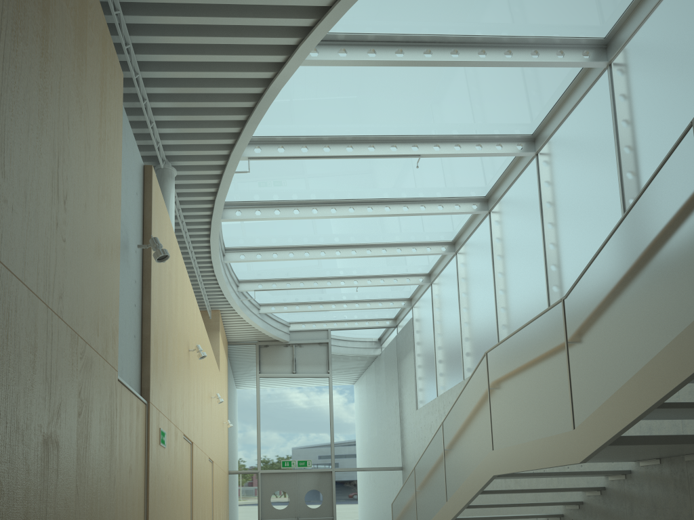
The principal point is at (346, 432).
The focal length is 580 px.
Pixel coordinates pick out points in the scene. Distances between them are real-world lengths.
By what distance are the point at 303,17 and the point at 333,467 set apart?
11560 mm

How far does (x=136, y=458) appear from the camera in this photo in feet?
14.1

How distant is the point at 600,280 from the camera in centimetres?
385

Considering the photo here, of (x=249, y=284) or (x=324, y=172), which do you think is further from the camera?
(x=249, y=284)

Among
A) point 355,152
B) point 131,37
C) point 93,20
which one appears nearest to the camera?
point 93,20

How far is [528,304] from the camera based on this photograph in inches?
328

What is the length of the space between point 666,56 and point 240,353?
1190cm

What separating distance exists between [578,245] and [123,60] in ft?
17.3

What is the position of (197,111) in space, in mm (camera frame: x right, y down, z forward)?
(-1573, -3381, 6062)

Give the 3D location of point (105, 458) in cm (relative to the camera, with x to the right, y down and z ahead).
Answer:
(-140, 15, 332)

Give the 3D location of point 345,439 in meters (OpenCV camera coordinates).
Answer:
(-0.03, 0.21, 15.77)

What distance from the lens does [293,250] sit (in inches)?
429

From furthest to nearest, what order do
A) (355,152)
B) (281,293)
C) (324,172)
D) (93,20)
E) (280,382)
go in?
(280,382) > (281,293) > (324,172) > (355,152) > (93,20)

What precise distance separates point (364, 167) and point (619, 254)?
5.60 m

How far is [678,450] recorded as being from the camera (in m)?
4.64

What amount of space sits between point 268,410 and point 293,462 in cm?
157

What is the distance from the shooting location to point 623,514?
6.14 meters

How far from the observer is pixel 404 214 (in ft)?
31.0

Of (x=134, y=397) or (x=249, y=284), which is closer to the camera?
(x=134, y=397)

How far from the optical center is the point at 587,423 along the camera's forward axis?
400 centimetres

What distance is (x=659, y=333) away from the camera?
130 inches

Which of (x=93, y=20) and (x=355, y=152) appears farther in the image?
(x=355, y=152)

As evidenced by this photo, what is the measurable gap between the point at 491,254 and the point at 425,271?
11.0 ft
